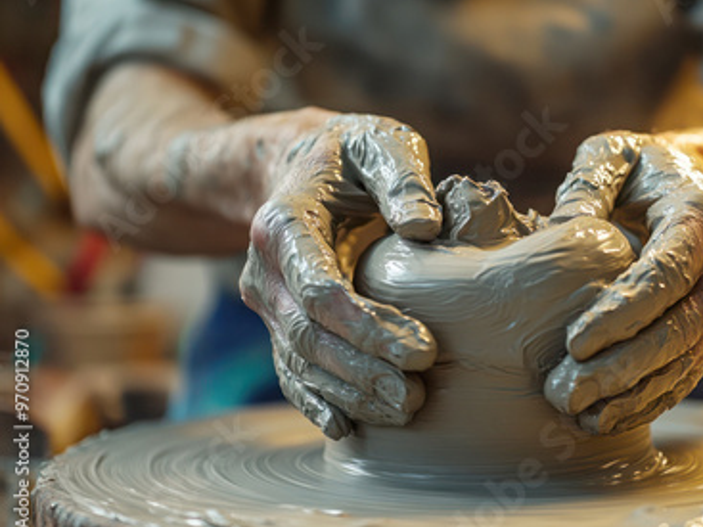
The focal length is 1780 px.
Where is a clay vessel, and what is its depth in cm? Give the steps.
Location: (495, 345)
Endpoints: (487, 476), (498, 184)
Size in pixels = √((498 − 487)² + (476 − 184)²) = 292 px
Actual size ≈ 14.5 cm
Depth = focal length × actual size / size in pixels = 1780 × 14.5 / 292 = 88.4 cm
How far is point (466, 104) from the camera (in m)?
1.280
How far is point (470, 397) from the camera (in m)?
0.883
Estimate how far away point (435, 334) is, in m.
0.877
